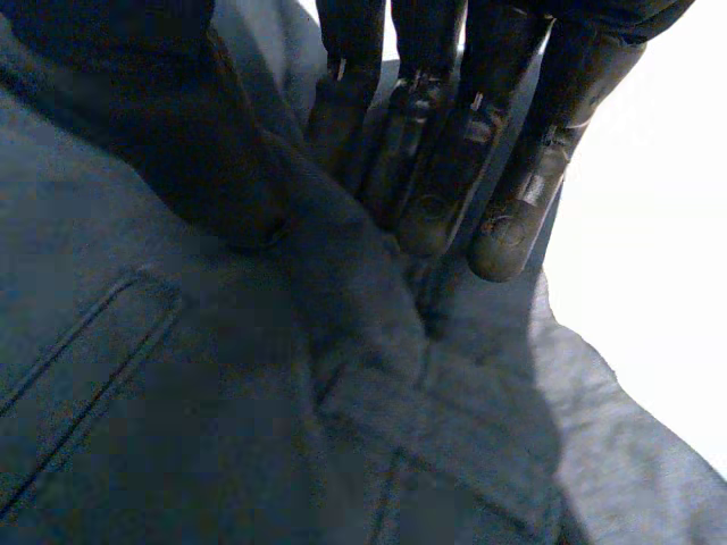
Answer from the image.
**Question:** What's the additional depth of point 682,211 compared with point 686,323? Report lengths in mm.
**Answer:** Something like 146 millimeters.

**Question:** whether point 608,225 is farther from the viewer than point 631,325
**Answer:** Yep

**Question:** In this picture, how far from the camera is point 603,192? Report lengths in mm.
**Answer:** That's 393 millimeters.

